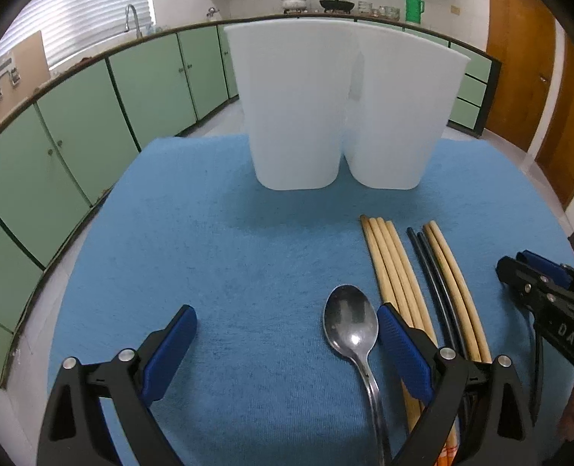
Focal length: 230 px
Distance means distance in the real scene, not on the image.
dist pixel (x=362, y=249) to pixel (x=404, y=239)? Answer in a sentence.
The 3D distance between pixel (x=362, y=249) and pixel (x=404, y=239) comes to 34mm.
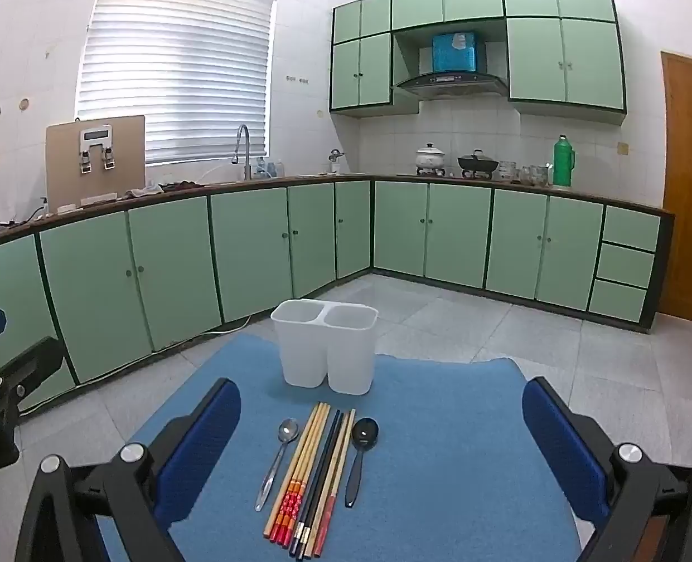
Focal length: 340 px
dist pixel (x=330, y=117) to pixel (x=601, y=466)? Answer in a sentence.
The 3D distance between pixel (x=330, y=117) and pixel (x=601, y=466) comes to 3084mm.
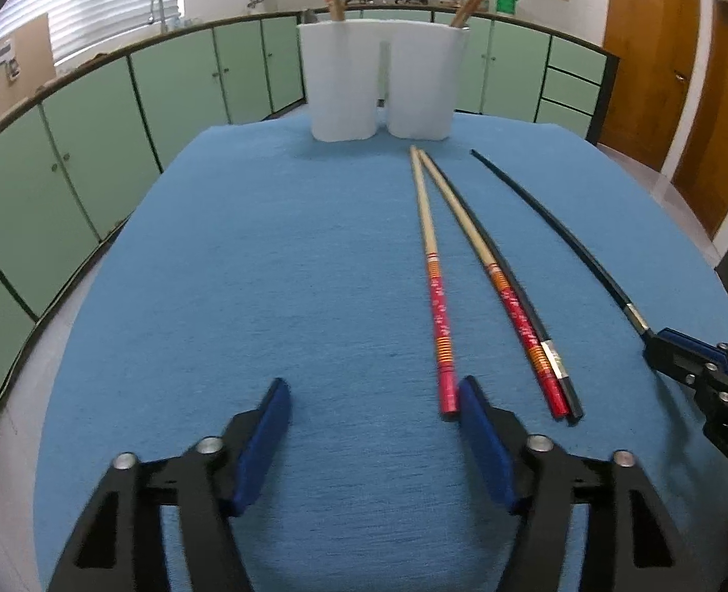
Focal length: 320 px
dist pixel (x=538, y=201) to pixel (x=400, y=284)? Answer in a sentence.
The 3D distance between pixel (x=538, y=201) and pixel (x=400, y=284) comes to 149mm.
